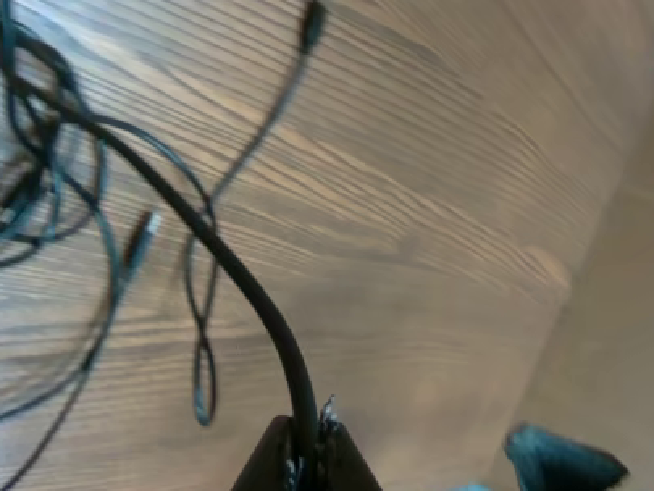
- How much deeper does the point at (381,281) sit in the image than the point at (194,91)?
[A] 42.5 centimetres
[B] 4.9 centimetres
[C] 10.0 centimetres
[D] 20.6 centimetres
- D
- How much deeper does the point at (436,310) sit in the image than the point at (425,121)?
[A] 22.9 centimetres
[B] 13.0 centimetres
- B
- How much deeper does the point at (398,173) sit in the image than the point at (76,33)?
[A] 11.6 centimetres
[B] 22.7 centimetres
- B
